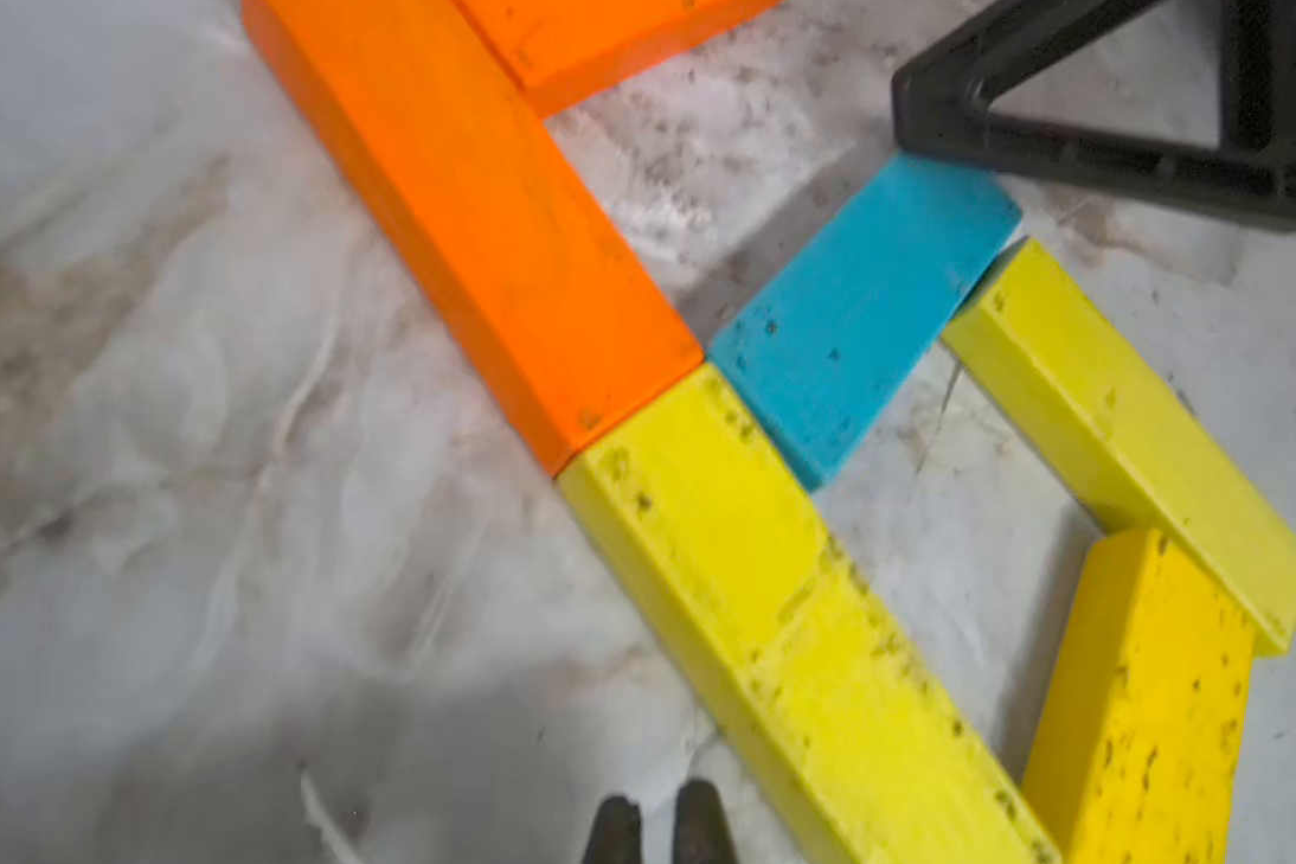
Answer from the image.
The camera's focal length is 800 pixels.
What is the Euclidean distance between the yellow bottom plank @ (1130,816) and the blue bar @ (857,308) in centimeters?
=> 8.9cm
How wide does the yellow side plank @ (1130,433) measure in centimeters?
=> 3.1cm
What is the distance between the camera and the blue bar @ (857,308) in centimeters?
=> 14.6cm
